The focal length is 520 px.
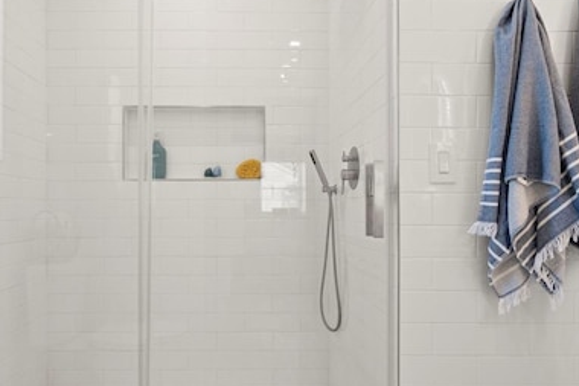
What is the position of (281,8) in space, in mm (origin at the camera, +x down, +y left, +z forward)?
(-664, 36, 1898)

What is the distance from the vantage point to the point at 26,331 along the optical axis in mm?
1733

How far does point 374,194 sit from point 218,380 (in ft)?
2.85

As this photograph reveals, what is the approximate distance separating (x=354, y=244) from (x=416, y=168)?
1.15 feet

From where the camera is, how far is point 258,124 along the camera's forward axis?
1.88 metres

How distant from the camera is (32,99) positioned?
68.9 inches

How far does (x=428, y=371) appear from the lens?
5.75 ft

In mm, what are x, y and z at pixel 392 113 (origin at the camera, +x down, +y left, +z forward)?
(-262, -336, 1777)

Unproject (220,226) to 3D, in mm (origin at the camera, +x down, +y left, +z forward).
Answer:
(123, 256, 1880)

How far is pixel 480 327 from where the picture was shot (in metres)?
1.77

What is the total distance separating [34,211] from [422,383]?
56.6 inches

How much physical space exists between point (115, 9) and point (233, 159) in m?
0.66

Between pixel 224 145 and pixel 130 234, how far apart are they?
18.1 inches

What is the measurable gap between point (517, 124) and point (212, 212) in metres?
1.03

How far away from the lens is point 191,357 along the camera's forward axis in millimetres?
1824

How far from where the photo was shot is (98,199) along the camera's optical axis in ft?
5.78

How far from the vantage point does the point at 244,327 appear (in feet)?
6.17

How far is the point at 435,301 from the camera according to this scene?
1757 millimetres
